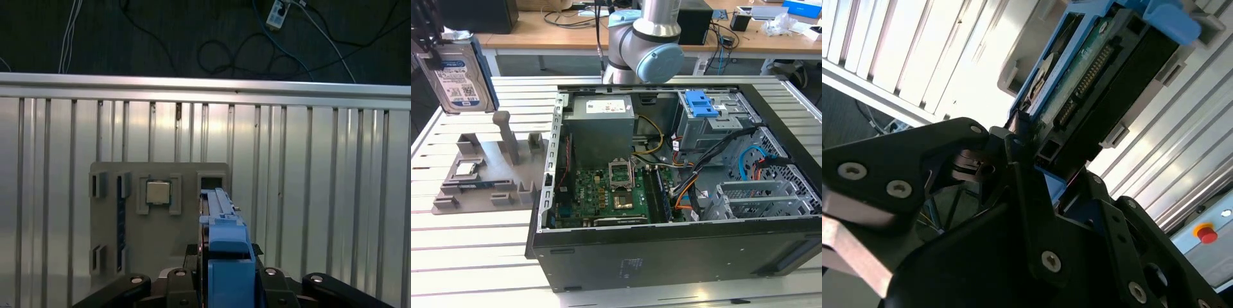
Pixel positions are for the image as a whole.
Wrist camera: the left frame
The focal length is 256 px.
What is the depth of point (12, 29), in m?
1.237
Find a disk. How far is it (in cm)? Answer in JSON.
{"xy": [221, 220], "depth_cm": 13.5}
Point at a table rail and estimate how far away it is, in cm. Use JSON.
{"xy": [205, 82], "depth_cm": 38.5}
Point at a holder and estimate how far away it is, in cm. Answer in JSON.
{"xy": [160, 257], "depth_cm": 38.0}
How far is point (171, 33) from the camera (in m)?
1.224
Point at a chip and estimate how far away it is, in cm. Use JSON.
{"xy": [158, 192], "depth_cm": 36.6}
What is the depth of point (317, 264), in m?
0.389
